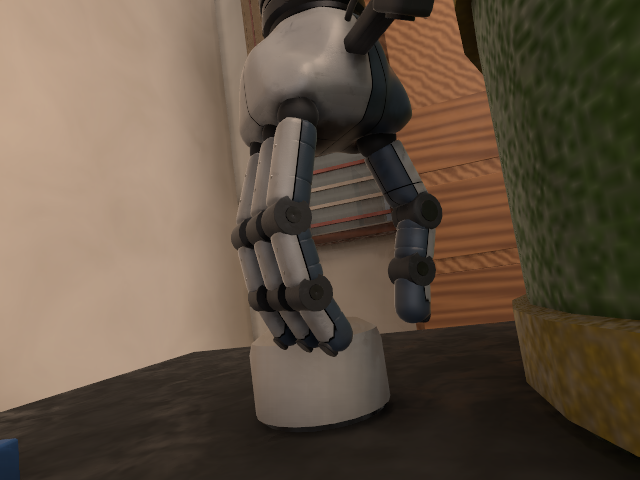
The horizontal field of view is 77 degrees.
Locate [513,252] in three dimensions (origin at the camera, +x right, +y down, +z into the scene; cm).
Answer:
(61.5, 4.0, 127.9)

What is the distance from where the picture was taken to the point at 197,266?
6.440 ft

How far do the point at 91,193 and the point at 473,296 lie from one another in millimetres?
1371

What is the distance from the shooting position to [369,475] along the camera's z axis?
196 mm

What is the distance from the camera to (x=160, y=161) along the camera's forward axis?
6.019ft

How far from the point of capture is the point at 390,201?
236 millimetres

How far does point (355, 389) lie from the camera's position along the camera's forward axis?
0.270 meters

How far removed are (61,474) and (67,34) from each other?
168.6 cm

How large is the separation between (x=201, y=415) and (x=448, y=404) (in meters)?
0.204

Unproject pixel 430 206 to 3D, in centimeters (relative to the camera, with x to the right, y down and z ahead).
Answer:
(6.3, -1.9, 23.1)

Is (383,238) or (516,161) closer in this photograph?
(516,161)

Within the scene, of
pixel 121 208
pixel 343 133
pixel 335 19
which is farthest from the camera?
pixel 121 208

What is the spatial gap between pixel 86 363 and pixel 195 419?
3.962 feet

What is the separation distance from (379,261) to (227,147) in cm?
115.0

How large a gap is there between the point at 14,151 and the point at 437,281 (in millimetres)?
1377

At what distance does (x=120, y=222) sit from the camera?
1550mm

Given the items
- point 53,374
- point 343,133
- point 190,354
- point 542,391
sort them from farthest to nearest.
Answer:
point 53,374 > point 190,354 > point 542,391 > point 343,133

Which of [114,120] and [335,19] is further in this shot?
[114,120]

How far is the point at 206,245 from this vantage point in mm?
2064

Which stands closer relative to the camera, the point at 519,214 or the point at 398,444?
the point at 398,444

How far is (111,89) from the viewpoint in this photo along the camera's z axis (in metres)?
1.624

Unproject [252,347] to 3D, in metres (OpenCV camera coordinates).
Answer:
(-0.051, 0.081, 0.302)

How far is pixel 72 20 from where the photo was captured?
1.497 m
